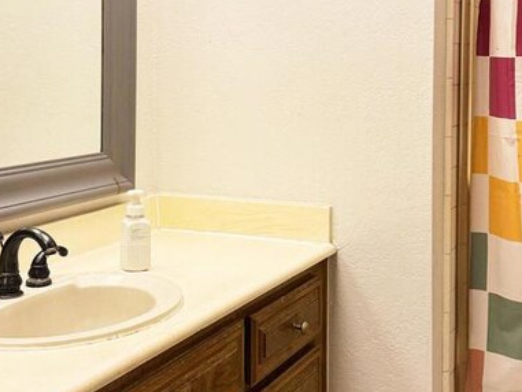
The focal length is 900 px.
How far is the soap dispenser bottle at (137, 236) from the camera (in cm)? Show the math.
Edges: (136, 189), (135, 273)
Actual size ~ 19.3 cm
Apparent size = sqrt((136 - 135)**2 + (273 - 189)**2) = 84 px
Depth = focal length * actual size / apparent size = 900 * 19.3 / 84 = 206.8 cm
